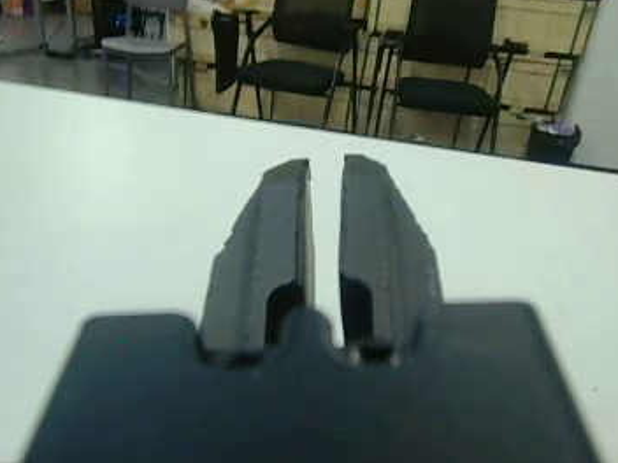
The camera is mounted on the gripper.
Input: What distance is point (x=550, y=248) from the camera at?
Output: 43 cm
Input: How far from the camera would you say point (x=494, y=120) is?
Output: 249 cm
Input: Let me know the depth of point (x=120, y=46).
Output: 255 cm
Input: Under 80 cm from the camera, point (x=11, y=197)?
Output: yes
Input: So how far away from us is point (x=597, y=139) in this picture?
Output: 257 cm
Input: Point (x=341, y=39) and point (x=120, y=46): distance?
Output: 110 cm
Input: Camera-wise, point (x=341, y=39) or point (x=562, y=279), which is closer?
Output: point (x=562, y=279)
